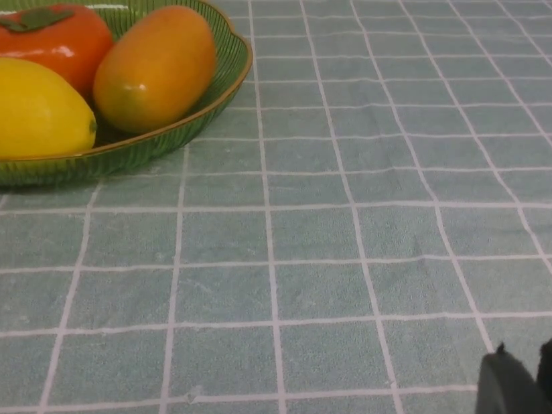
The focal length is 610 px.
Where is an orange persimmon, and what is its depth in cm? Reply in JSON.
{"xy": [59, 37], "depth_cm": 37.6}
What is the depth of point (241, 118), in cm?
42.1
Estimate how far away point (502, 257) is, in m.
0.322
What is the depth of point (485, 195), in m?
0.362
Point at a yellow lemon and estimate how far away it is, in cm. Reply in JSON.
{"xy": [5, 110], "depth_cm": 32.0}
